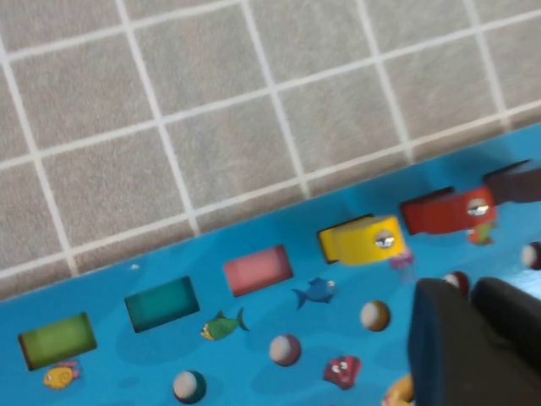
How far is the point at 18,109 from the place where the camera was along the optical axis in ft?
0.704

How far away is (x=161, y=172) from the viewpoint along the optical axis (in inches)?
8.64

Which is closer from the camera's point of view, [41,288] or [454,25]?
[41,288]

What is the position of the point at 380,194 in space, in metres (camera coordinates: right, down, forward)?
(0.047, -0.006, 0.222)

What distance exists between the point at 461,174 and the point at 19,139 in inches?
7.45

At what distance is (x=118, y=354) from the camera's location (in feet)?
0.682

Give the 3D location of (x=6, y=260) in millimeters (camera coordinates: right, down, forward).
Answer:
(-106, 21, 207)

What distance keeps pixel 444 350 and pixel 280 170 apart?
5.90 inches

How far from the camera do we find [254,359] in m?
0.216

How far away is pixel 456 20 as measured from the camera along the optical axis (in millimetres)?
240

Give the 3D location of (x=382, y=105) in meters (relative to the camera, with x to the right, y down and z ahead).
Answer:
(0.049, -0.046, 0.229)

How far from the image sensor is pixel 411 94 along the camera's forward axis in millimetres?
231

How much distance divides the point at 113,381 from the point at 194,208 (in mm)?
76

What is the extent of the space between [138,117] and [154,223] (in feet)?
0.154

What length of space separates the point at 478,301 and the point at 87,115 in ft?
0.569

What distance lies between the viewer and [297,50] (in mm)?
231

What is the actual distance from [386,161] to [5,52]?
0.552ft

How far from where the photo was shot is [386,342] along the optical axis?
0.737 ft

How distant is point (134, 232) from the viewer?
0.693 feet
